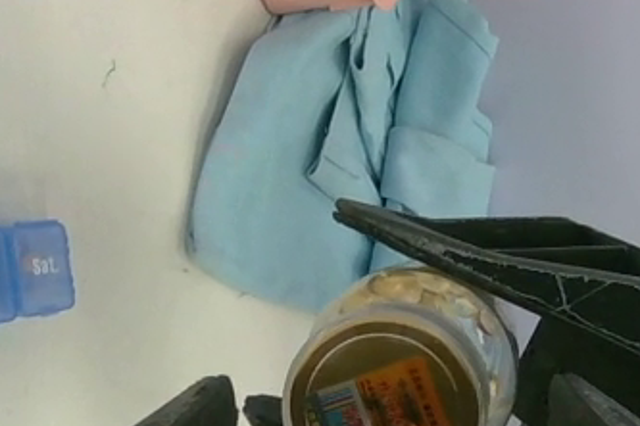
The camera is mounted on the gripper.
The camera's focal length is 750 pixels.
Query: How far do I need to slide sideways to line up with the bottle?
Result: To line the gripper up with the bottle, it needs to move 0.2 cm right.
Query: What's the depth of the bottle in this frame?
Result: The picture puts the bottle at a depth of 14.3 cm.
